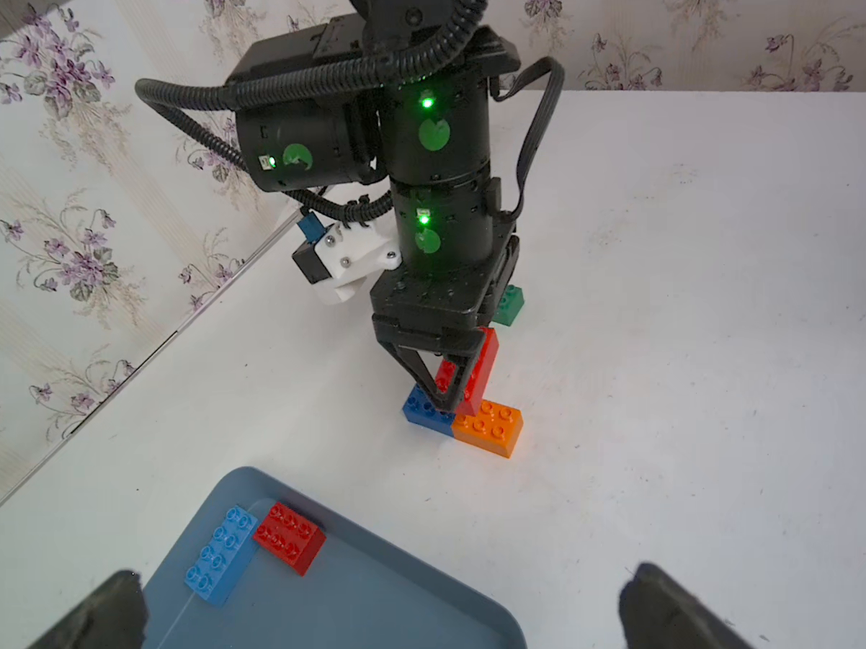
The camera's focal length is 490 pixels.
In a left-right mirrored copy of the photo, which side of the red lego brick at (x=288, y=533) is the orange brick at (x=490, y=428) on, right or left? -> left
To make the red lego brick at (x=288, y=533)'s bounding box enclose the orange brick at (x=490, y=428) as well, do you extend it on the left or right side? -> right
